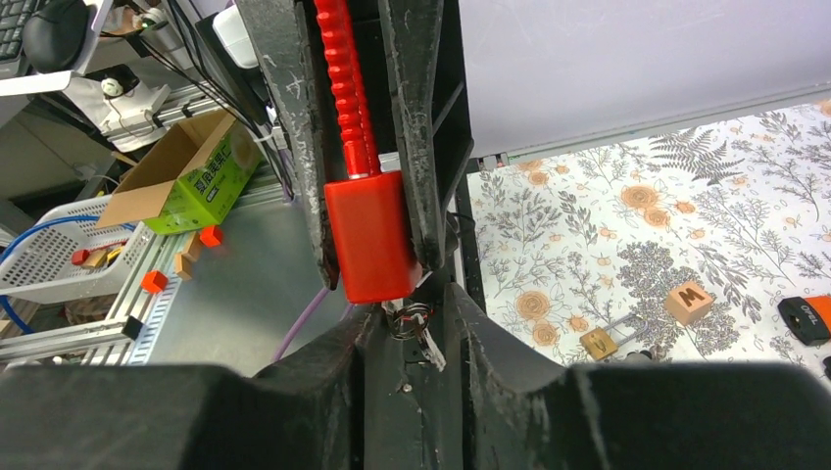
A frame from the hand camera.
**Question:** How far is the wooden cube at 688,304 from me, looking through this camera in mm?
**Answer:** ~432mm

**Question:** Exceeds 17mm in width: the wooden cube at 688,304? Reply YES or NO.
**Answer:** YES

